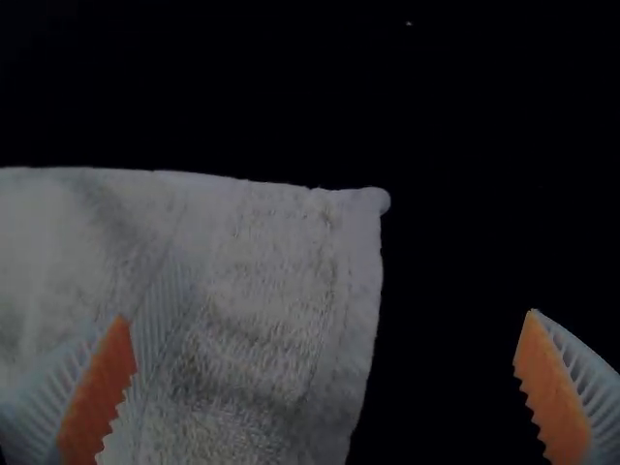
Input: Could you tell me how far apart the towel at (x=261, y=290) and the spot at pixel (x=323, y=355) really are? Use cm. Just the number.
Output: 3.3
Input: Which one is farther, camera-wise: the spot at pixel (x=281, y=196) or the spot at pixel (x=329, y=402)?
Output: spot at pixel (x=281, y=196)
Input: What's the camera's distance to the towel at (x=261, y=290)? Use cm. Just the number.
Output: 18.7
